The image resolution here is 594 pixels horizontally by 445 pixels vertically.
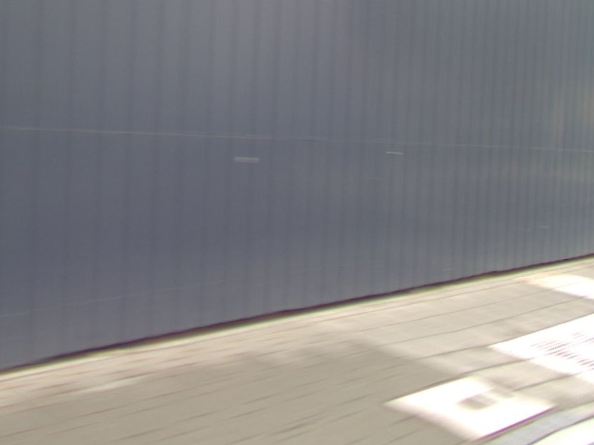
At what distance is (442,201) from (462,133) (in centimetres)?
67

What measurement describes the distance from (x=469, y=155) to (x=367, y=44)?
186 cm

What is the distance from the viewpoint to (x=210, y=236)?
16.0ft

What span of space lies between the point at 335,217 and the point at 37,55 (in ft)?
9.09

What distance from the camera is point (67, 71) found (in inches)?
155

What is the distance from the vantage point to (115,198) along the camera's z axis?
4.30 m

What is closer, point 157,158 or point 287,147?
point 157,158

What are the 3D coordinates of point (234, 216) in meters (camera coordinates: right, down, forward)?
(-0.43, -0.04, 5.06)

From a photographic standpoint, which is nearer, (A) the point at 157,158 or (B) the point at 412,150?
(A) the point at 157,158

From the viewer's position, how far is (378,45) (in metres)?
5.99

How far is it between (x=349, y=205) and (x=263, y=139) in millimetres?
1075

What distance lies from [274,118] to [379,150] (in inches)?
48.9

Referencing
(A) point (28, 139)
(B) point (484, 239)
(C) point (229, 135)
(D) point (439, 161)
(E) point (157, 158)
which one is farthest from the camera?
(B) point (484, 239)

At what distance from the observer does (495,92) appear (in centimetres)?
743

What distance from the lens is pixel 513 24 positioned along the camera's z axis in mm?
7613

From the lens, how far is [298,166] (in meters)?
5.45

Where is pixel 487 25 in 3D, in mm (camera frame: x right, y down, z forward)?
(1803, -1812, 7236)

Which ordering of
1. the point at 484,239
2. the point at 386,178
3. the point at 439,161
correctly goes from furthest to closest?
the point at 484,239 > the point at 439,161 > the point at 386,178

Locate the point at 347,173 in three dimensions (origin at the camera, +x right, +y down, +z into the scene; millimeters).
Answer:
(382, -375, 5883)

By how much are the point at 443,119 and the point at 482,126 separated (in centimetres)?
67

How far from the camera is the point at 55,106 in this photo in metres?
3.91

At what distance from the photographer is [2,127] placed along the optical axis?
3.72m

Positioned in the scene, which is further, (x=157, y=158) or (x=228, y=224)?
(x=228, y=224)
